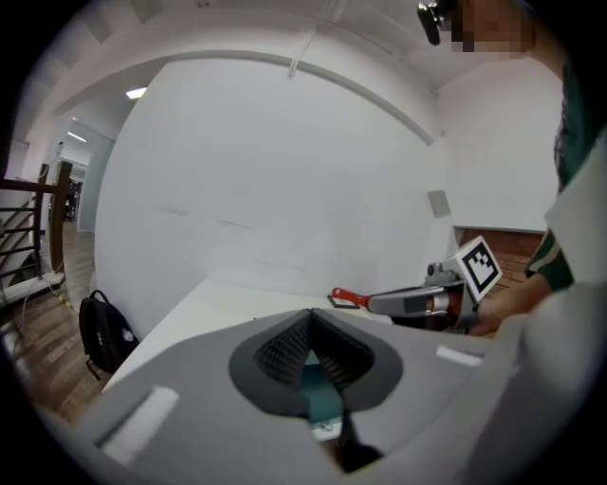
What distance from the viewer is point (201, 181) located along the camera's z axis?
546 millimetres

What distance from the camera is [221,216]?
58.7 centimetres

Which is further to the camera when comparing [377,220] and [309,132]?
[377,220]

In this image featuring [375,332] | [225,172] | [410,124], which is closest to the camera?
[375,332]

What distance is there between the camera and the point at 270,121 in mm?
583

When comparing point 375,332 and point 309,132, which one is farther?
point 309,132

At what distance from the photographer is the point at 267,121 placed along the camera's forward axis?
580mm

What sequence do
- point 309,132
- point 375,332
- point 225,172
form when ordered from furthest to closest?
point 309,132 → point 225,172 → point 375,332

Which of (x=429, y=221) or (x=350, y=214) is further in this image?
(x=429, y=221)

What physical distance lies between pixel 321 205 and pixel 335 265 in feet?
1.06

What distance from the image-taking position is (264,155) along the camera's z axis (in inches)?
23.60

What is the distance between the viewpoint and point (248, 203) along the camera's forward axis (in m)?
0.61

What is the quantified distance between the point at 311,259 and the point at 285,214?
0.25 meters

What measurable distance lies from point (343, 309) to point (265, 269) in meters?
0.42

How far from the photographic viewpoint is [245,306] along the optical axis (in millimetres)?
493

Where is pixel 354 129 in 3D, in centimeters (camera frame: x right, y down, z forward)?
(28.9, -65.8, 68.6)

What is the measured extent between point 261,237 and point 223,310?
1.123ft

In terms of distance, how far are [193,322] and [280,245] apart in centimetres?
45.4

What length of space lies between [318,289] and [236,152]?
79.3 cm

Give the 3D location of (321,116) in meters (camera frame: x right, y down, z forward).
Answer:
(0.090, -0.685, 0.636)

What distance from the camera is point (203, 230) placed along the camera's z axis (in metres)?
0.57

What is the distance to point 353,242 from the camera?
29.54 inches

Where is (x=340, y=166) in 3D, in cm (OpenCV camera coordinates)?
(19.0, -39.7, 69.0)
